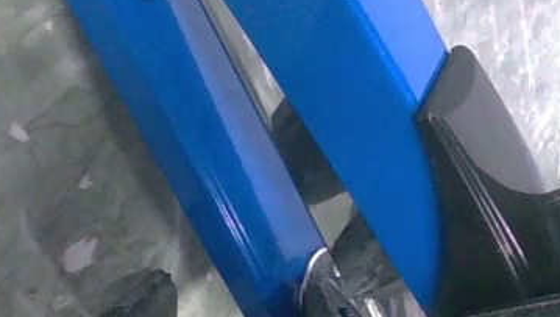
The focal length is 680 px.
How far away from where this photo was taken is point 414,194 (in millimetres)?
113

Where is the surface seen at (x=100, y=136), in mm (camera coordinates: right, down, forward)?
(-37, -4, 140)

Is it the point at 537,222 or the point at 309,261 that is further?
the point at 309,261

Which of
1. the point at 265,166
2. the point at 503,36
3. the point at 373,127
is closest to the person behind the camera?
the point at 373,127

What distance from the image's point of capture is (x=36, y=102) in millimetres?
129

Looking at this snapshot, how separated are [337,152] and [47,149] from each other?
0.190ft

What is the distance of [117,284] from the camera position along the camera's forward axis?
14.7cm

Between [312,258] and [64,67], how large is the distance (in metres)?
0.063

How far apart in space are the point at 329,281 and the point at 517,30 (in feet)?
0.575

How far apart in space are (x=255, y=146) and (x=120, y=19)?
0.035 meters

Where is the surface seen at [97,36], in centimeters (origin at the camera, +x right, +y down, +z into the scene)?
(-3.4, -2.3, 12.7)

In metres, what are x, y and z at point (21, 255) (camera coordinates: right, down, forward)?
(-0.051, 0.019, 0.130)

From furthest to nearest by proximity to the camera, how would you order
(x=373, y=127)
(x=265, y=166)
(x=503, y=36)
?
(x=503, y=36) → (x=265, y=166) → (x=373, y=127)

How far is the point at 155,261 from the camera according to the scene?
15.4cm

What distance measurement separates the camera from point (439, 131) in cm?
10.7

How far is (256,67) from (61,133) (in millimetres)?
48

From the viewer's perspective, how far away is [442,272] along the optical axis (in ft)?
0.387

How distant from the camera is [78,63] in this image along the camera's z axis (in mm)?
135

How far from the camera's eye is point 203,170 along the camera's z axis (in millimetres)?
130

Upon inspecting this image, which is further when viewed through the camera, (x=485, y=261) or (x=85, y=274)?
(x=85, y=274)

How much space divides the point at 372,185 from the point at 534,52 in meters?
0.196

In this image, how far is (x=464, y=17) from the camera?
0.239m

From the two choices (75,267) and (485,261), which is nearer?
(485,261)
